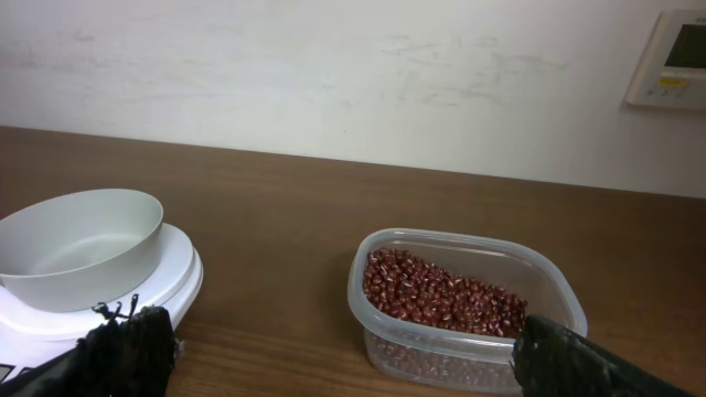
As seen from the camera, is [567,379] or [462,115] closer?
[567,379]

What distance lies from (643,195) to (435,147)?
1.108ft

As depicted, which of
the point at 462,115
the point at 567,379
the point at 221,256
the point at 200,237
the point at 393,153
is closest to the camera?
the point at 567,379

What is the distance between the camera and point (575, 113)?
544 millimetres

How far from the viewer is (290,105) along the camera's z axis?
602 mm

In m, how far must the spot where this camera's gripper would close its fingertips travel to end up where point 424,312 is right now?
0.172

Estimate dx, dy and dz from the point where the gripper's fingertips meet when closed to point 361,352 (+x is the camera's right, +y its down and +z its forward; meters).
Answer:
(0.009, 0.090, 0.194)

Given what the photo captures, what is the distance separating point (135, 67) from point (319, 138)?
13.31 inches

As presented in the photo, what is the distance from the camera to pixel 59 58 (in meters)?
0.621

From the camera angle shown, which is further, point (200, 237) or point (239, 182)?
point (239, 182)

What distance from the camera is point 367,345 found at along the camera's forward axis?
0.269 m

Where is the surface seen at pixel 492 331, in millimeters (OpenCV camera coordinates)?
(101, 94, 251)

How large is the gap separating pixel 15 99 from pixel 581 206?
1001mm

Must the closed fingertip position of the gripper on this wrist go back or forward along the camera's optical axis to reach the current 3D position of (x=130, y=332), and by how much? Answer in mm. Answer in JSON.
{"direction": "back", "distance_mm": 18}

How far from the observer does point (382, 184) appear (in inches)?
21.90

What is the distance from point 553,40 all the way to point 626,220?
0.896 ft

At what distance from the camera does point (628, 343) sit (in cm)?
30.8

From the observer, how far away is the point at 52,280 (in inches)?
9.09

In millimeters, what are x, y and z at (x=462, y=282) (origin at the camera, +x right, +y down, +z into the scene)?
(93, 70, 294)

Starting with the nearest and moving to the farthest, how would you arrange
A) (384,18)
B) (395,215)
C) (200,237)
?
1. (200,237)
2. (395,215)
3. (384,18)

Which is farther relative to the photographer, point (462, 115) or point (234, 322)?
point (462, 115)

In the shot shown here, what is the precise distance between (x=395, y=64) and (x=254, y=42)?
225 millimetres

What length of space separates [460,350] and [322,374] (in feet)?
0.361

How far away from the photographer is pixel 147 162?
0.584 metres

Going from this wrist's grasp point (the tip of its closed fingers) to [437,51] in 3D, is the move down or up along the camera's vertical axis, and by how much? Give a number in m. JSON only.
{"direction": "up", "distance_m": 0.253}

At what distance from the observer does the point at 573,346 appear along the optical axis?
0.073 m

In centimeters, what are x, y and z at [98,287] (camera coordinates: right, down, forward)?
(-17.7, 6.3, 24.9)
